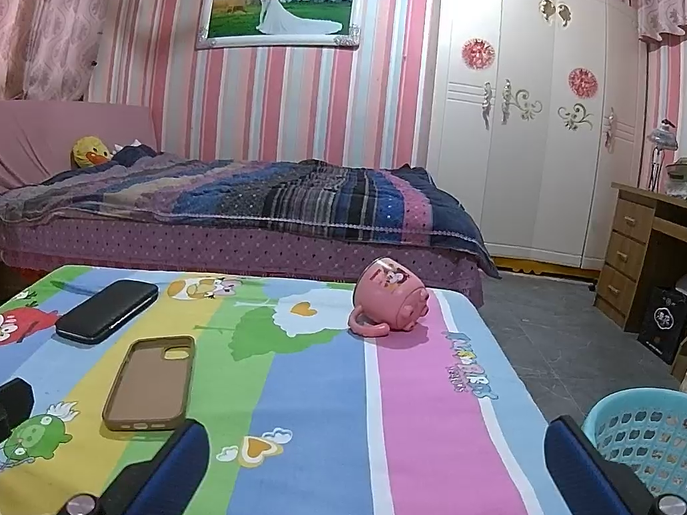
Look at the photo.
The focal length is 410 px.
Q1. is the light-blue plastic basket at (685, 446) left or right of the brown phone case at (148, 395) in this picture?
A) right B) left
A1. A)

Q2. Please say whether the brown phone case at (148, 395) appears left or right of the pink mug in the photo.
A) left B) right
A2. A)

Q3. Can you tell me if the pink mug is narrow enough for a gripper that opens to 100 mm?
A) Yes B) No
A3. A)

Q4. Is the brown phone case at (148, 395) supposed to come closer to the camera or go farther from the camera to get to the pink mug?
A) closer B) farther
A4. B)

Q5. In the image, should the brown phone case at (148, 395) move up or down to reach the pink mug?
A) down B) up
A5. B)

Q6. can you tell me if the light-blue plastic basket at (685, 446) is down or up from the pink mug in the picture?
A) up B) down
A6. B)

